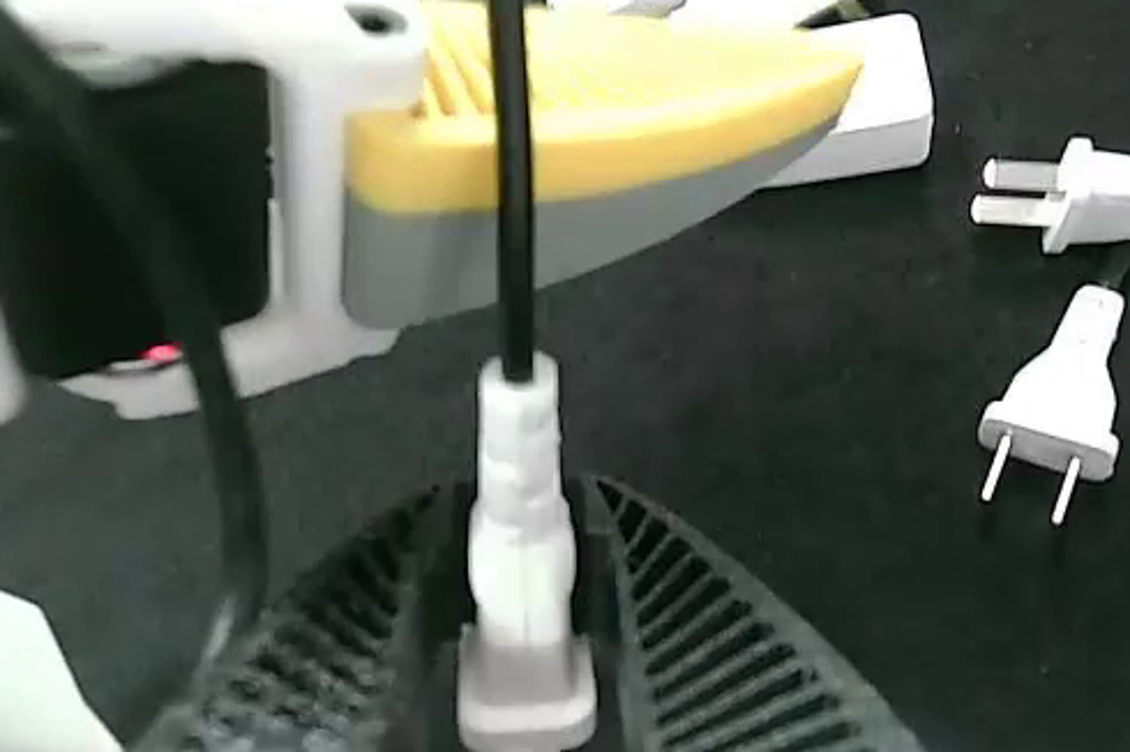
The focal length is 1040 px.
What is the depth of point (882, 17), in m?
0.26
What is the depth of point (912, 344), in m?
0.22
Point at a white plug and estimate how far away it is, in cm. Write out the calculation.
Position in the image: (1096, 197)
Edges: (1110, 152), (1122, 239)
Span in pixels = sqrt((1122 - 1110)^2 + (239 - 152)^2) = 88 px
Actual span ≈ 1.8 cm
Distance = focal length * actual span / span in pixels = 1040 * 1.8 / 88 = 21.3 cm
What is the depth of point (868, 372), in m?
0.22
